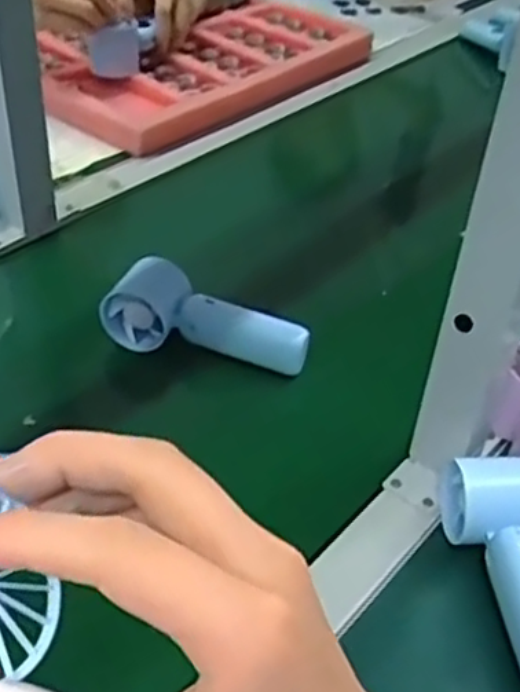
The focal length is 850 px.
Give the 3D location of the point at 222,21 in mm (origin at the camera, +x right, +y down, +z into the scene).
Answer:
(-47, -412, 1125)

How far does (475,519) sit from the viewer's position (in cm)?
49.9

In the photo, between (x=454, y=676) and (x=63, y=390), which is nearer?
(x=454, y=676)

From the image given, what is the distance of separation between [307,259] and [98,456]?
118.0 centimetres

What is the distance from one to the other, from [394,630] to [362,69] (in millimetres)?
766

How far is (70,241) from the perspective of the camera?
833mm

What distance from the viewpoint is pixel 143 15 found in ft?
3.230

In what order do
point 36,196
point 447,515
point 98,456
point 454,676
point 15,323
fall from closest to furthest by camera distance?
point 98,456 → point 454,676 → point 447,515 → point 36,196 → point 15,323

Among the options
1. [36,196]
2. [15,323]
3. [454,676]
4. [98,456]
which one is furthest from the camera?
[15,323]

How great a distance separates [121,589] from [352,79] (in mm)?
945

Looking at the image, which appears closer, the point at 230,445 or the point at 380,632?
the point at 380,632

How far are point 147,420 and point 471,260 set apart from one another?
0.330 m

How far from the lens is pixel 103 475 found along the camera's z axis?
0.221 m

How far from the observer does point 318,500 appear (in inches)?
26.06

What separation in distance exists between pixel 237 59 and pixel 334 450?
56.0 centimetres

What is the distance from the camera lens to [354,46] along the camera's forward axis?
1.052m

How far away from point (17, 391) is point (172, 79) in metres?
0.398

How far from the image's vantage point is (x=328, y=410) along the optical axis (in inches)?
25.72

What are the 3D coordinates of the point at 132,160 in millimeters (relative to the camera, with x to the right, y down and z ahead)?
(-127, -184, 876)

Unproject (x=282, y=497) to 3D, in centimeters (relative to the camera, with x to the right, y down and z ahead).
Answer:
(1.8, 12.1, 67.3)

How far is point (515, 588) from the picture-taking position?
46.5cm

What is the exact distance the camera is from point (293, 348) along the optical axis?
63.2cm

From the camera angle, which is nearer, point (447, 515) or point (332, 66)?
point (447, 515)
